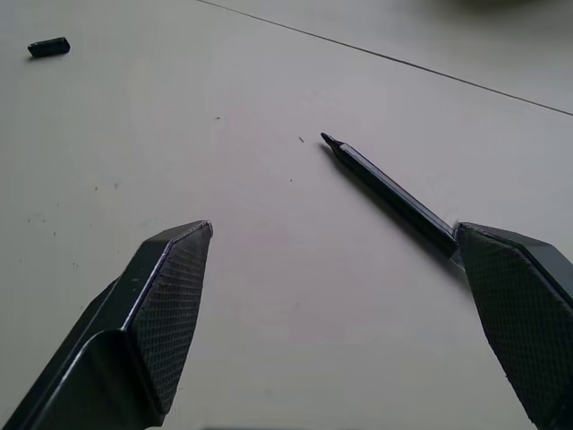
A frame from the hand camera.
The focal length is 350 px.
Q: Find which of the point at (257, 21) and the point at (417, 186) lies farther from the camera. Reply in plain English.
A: Of the point at (257, 21) and the point at (417, 186), the camera is farther from the point at (257, 21).
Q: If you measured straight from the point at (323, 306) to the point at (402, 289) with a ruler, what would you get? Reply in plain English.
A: As the crow flies, the point at (323, 306) to the point at (402, 289) is 1.5 in.
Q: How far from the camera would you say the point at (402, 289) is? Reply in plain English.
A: The picture puts the point at (402, 289) at a depth of 6.5 in.
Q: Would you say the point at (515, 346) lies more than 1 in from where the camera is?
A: Yes
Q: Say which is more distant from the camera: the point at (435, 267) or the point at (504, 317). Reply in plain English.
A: Of the point at (435, 267) and the point at (504, 317), the one sitting further away is the point at (435, 267).
